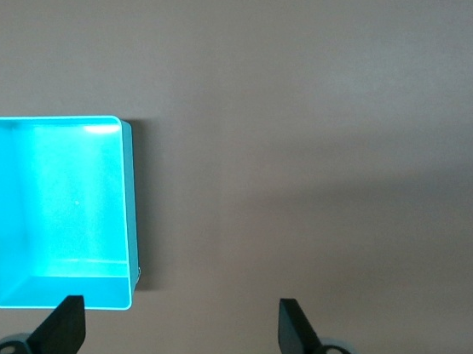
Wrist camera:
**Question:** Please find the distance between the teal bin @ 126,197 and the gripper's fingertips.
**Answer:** 39.0 centimeters.

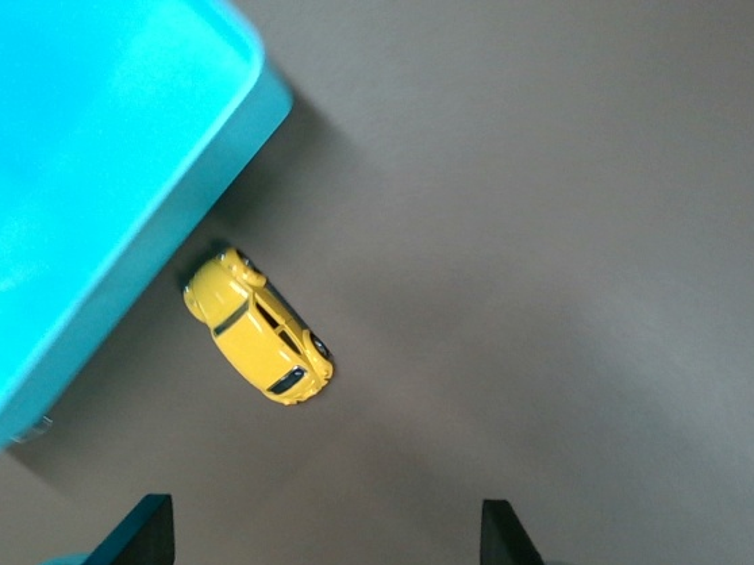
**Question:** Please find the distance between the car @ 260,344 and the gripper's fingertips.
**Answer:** 16.4 centimeters.

